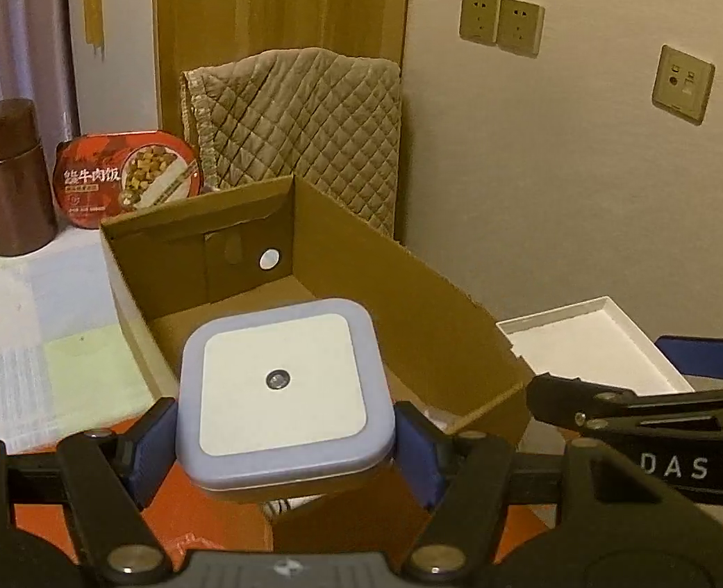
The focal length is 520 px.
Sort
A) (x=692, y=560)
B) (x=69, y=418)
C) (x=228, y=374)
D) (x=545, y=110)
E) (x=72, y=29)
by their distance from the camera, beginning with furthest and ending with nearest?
(x=72, y=29), (x=545, y=110), (x=69, y=418), (x=228, y=374), (x=692, y=560)

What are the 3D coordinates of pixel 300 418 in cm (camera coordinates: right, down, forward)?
(-1.6, 3.4, 13.8)

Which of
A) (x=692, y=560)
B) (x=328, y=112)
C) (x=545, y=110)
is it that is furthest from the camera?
(x=328, y=112)

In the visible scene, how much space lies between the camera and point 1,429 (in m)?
0.367

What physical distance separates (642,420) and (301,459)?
0.335 ft

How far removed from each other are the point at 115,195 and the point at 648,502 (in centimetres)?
69.1

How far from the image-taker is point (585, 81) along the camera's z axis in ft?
2.314

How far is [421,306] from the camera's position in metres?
0.428

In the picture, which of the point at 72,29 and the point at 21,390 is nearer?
the point at 21,390

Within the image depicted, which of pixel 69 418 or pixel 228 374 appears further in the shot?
pixel 69 418

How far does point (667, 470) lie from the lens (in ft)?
0.408

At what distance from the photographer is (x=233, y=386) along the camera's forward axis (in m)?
0.146

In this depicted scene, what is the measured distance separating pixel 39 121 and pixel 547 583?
1.643 metres

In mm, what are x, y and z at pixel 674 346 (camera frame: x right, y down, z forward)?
(159, 26, 228)

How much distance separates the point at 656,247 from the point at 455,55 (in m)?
0.484

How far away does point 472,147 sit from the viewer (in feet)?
3.023

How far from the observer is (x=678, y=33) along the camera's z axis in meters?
0.557

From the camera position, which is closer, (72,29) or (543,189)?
(543,189)

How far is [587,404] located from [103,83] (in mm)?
1111

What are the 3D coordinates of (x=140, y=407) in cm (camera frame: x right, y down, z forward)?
(-19.0, 10.1, 41.9)

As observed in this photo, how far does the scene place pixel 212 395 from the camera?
144 mm

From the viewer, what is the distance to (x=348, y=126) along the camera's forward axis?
88.1 centimetres

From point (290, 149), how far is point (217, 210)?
379mm
